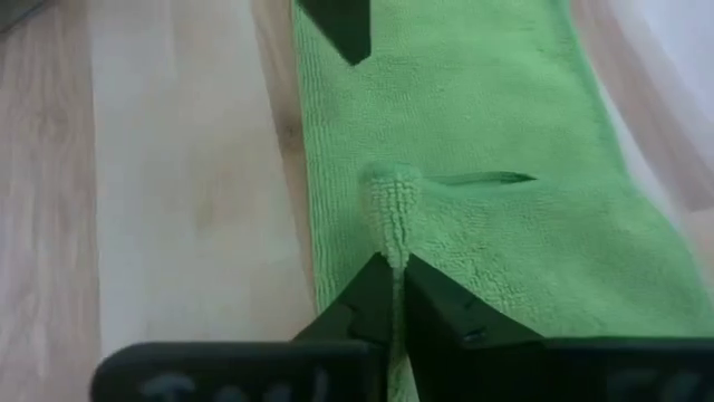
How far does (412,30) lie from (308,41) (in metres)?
0.06

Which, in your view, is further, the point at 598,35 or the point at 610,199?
the point at 598,35

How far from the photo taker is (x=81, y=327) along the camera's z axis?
0.485ft

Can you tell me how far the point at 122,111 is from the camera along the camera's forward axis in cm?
18.0

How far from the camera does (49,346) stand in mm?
145

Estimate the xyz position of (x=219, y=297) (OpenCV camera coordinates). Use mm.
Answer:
(-59, 40, 153)

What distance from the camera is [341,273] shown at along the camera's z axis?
0.15 metres

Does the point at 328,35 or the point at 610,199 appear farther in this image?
the point at 610,199

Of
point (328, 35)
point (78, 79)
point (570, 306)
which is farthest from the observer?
point (78, 79)

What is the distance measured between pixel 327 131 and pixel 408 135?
39 mm

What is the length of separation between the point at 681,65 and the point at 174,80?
272 mm

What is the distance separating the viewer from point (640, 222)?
15.6cm

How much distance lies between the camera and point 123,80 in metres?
0.19

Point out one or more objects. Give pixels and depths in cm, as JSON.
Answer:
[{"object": "towel", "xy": [389, 218], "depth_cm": 10.3}]

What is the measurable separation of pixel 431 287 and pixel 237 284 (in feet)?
0.34

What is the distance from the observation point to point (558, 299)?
0.14 meters

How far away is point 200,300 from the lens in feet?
0.50

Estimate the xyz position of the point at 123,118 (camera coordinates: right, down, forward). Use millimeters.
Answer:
(-117, -42, 179)
